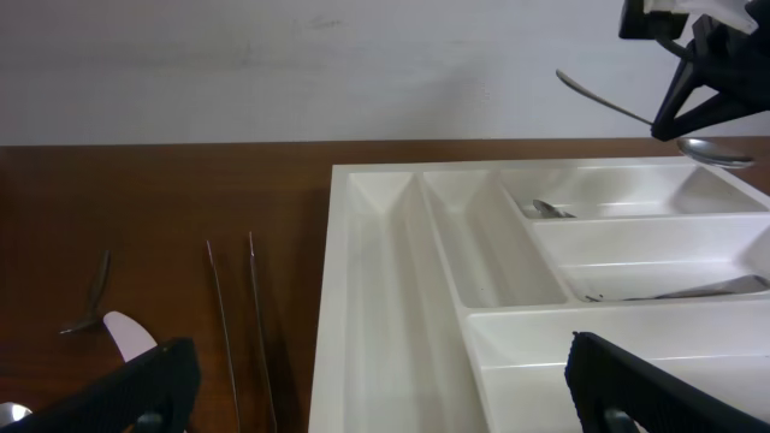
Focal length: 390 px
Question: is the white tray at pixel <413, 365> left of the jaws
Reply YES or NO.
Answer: NO

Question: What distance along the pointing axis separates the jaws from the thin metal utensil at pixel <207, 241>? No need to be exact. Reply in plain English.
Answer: The along-axis distance from the fingertips to the thin metal utensil at pixel <207, 241> works out to 28 centimeters.

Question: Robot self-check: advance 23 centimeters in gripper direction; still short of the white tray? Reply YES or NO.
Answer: NO

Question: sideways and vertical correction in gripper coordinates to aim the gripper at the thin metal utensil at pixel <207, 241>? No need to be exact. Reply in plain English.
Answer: The in-plane displacement from the gripper axis to the thin metal utensil at pixel <207, 241> amounts to 18 centimeters to the left and 12 centimeters down.

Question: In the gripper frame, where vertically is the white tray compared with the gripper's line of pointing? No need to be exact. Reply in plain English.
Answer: The vertical component of the white tray's offset from the gripper axis, in the wrist image, is 15 centimeters down.

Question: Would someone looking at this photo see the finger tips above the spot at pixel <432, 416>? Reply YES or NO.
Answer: YES.

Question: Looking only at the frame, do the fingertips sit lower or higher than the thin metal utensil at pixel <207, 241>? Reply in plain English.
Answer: In the frame, the fingertips appear lower than the thin metal utensil at pixel <207, 241>.

